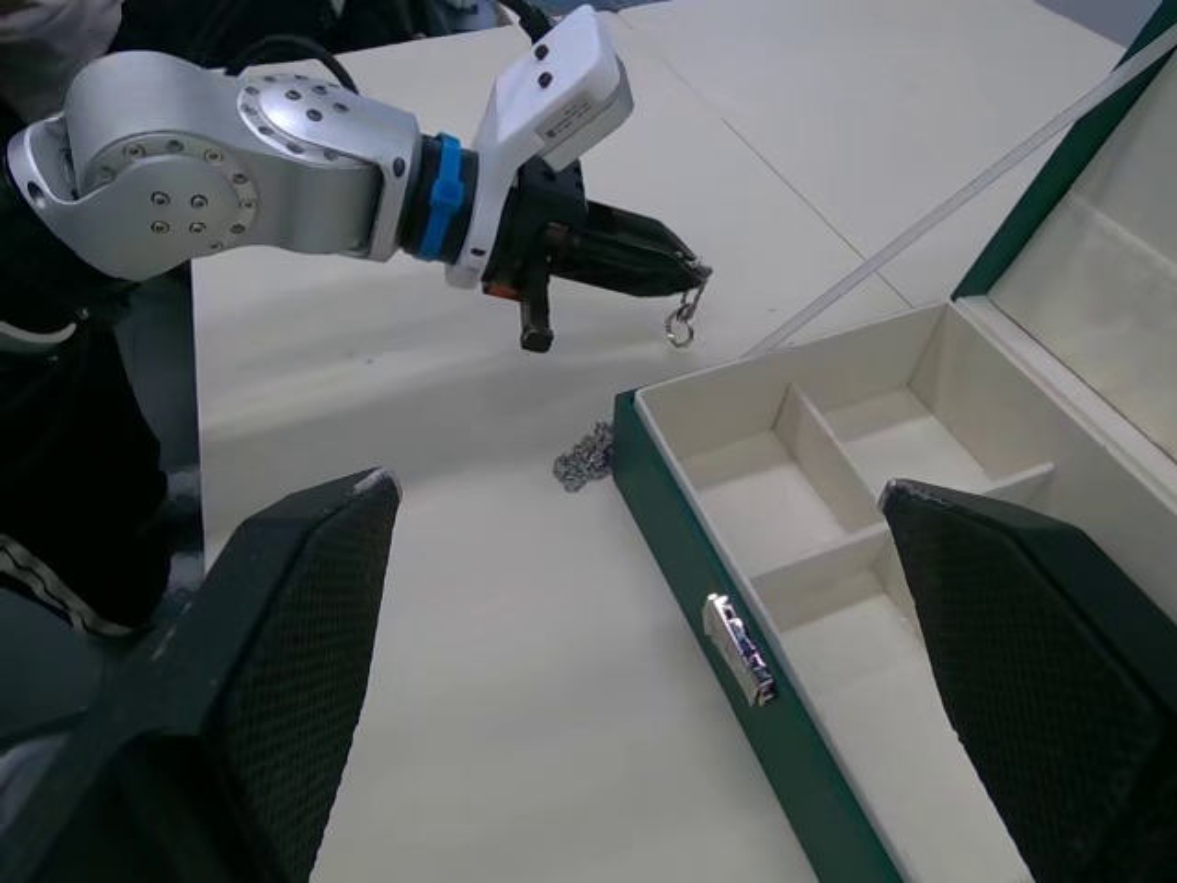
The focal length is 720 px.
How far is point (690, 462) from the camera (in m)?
0.329
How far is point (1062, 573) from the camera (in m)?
0.070
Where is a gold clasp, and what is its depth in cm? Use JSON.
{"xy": [738, 644], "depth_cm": 22.8}
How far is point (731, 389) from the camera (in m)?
0.307
